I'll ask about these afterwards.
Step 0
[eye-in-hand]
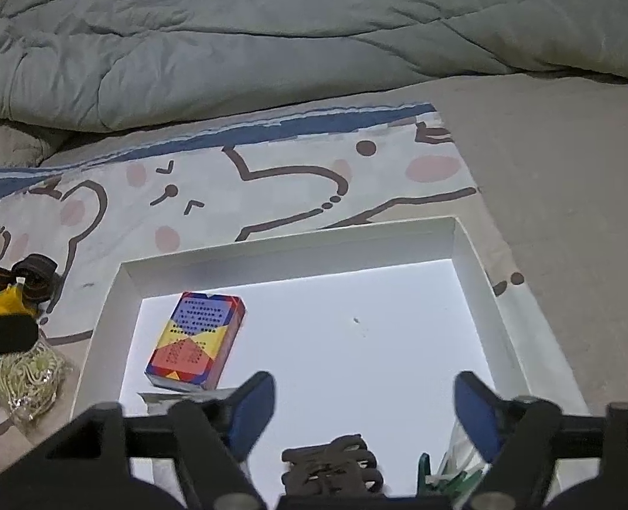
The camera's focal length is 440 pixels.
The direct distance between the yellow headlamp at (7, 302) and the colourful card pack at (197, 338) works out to 254 mm.
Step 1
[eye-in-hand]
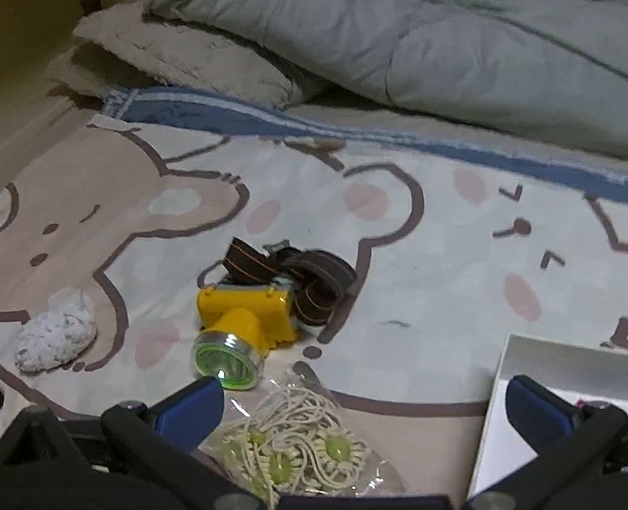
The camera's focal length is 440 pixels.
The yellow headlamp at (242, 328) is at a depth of 297 mm.
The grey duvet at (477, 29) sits 551 mm from the camera.
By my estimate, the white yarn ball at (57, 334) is 311 mm from the camera.
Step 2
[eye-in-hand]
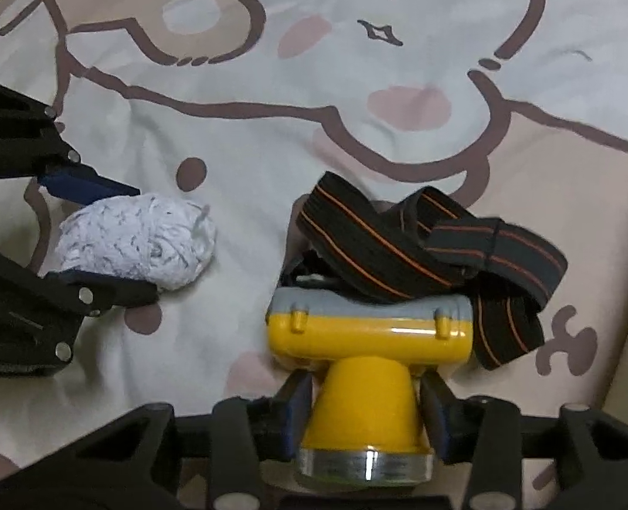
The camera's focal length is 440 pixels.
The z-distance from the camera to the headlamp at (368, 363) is 132 mm.
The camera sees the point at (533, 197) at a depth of 201 mm.
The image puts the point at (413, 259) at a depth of 132 mm.
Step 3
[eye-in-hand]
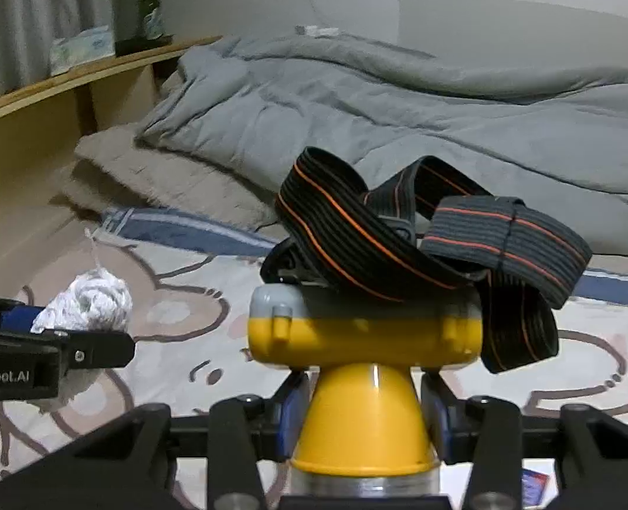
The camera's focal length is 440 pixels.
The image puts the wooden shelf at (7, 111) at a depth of 646 mm.
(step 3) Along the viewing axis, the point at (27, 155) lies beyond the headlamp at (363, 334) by 812 mm.
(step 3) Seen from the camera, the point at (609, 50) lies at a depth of 842 mm.
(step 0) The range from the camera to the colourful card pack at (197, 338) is 346 mm.
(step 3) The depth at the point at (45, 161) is 988 mm.
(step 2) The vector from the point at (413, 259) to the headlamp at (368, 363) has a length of 35 mm.
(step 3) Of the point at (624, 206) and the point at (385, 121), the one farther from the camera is the point at (385, 121).
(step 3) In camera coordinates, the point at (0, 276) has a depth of 646 mm.
